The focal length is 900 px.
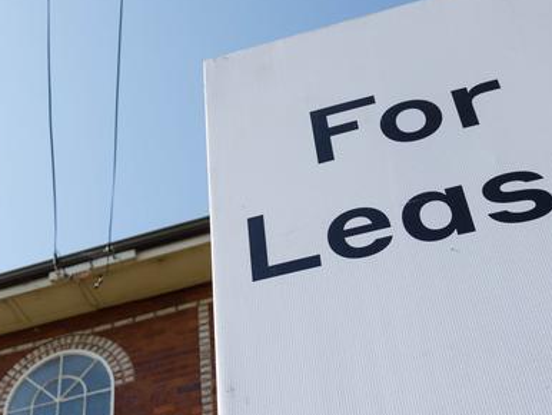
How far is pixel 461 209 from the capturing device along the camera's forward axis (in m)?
2.90

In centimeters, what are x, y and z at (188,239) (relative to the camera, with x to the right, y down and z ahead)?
(-84, 31, 861)

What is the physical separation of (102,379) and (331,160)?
239 inches

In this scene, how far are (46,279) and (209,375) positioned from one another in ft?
6.28

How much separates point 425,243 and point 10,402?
23.1ft

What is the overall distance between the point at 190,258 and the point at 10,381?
7.36 ft

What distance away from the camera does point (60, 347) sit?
9.09 m

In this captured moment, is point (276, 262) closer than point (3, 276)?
Yes

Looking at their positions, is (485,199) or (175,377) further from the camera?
(175,377)

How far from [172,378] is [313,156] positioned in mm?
5545

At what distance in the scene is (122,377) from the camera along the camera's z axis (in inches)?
338

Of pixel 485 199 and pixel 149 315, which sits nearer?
pixel 485 199

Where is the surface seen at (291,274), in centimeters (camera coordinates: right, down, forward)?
(5, 21, 291)

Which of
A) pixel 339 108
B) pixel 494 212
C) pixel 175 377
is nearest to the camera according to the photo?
pixel 494 212

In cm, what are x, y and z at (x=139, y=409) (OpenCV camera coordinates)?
(-126, 187, 829)

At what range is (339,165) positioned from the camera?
3195 mm

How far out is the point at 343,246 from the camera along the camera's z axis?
9.60 feet

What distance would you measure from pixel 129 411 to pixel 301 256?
5823 mm

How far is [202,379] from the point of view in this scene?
8.26 m

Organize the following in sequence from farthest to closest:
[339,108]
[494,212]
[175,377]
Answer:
[175,377] > [339,108] > [494,212]

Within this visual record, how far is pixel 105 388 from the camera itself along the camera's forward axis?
8627mm

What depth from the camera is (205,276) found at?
895 cm

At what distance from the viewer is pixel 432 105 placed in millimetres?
3256
